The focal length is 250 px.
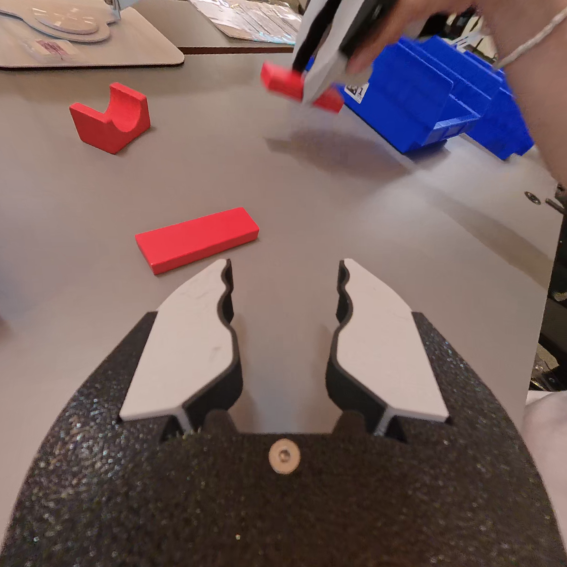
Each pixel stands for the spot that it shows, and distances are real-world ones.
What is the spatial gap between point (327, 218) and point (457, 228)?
0.199m

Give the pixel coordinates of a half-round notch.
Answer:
(111, 119)

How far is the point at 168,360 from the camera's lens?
0.239 ft

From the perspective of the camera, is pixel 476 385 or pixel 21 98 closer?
pixel 476 385

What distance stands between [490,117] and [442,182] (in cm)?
34.9

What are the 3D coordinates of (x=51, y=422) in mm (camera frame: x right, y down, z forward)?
(-119, 72, 133)

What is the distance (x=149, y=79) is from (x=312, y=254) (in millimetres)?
300

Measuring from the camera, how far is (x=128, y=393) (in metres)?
0.064

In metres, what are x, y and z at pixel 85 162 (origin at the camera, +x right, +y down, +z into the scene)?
(-0.171, -0.104, 0.222)

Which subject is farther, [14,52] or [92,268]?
[14,52]

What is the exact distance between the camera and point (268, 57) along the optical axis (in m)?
0.447

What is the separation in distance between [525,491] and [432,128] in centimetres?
43.6

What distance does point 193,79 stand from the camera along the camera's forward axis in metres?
0.341

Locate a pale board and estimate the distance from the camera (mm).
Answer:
(81,48), 294 mm

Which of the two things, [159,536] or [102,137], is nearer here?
[159,536]

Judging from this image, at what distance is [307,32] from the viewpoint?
0.245 metres

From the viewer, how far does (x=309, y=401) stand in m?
0.174

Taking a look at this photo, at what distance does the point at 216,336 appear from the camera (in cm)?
8.0

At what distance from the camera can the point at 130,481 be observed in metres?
0.046

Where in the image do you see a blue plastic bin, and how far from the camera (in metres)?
(426, 96), 0.342 metres
